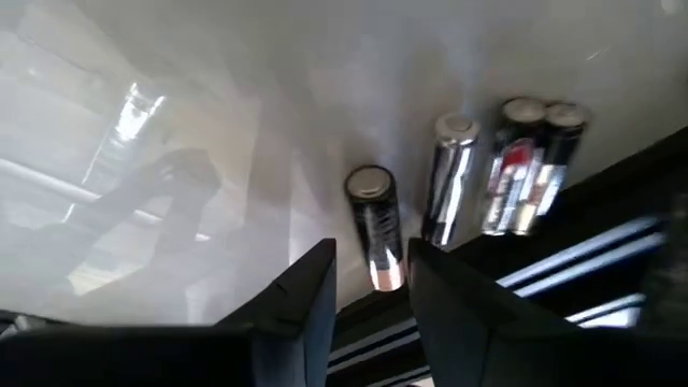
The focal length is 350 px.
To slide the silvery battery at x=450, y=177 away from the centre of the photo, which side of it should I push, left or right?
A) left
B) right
A) left
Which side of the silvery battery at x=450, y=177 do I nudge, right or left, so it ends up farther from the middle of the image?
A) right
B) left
B) left
